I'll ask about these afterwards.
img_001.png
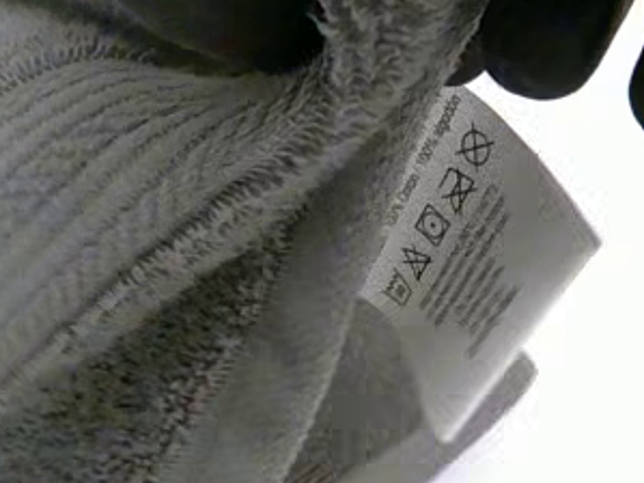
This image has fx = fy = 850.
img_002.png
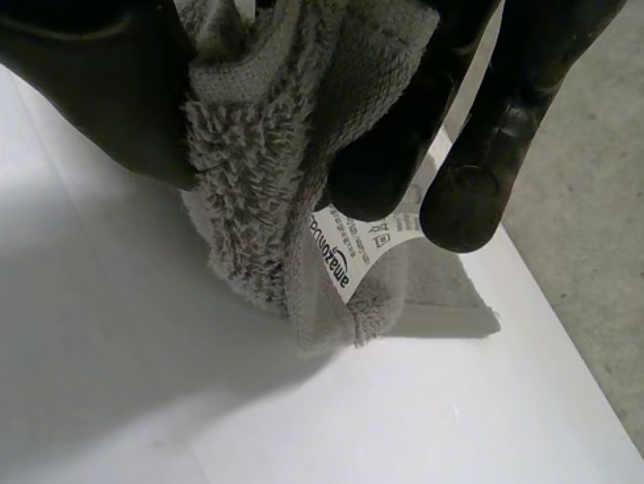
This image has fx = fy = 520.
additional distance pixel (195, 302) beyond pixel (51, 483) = 0.071 meters
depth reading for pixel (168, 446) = 0.164 meters
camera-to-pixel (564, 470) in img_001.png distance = 0.317 meters
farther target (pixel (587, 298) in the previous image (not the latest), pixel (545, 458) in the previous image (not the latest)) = pixel (587, 298) in the previous image (not the latest)
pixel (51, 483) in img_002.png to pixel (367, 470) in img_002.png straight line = 0.139 meters
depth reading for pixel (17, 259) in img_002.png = 0.159 meters
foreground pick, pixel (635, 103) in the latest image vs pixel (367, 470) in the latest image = pixel (367, 470) in the latest image
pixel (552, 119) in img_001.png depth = 0.438 meters
